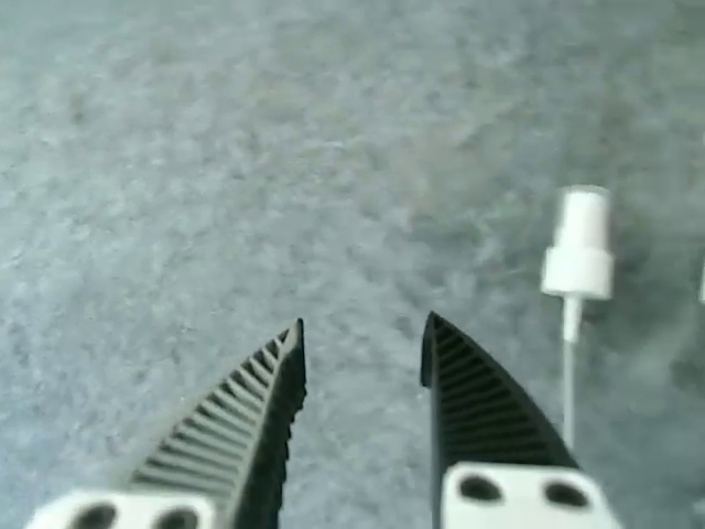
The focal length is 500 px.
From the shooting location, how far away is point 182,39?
0.229 m

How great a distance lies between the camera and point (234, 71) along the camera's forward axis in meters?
0.222

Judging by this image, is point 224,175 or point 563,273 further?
point 224,175

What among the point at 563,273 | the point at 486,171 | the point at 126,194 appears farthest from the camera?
the point at 126,194

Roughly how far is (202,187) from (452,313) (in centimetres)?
12.2

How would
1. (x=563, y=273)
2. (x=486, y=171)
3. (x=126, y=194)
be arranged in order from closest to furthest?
1. (x=563, y=273)
2. (x=486, y=171)
3. (x=126, y=194)

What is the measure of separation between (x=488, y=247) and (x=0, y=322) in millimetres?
231

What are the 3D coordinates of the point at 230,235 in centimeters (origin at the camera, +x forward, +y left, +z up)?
(21.7, 5.3, 1.5)

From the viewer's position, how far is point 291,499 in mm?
204

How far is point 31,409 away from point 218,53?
18.7 centimetres

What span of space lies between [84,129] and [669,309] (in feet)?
0.857

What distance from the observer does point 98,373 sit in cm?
22.7

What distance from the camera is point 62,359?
232 mm

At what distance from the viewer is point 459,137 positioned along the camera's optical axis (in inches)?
7.85

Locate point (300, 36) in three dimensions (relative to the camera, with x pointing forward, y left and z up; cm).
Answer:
(21.7, 2.2, 10.1)

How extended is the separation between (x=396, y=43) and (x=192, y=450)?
18.1 centimetres

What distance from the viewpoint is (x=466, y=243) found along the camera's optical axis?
0.643 feet

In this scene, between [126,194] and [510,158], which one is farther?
[126,194]

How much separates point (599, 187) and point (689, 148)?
34 mm

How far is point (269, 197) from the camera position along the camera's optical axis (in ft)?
0.703

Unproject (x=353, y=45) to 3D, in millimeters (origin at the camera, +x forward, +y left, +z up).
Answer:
(212, -1, 95)

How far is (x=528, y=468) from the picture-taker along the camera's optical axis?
0.080 metres
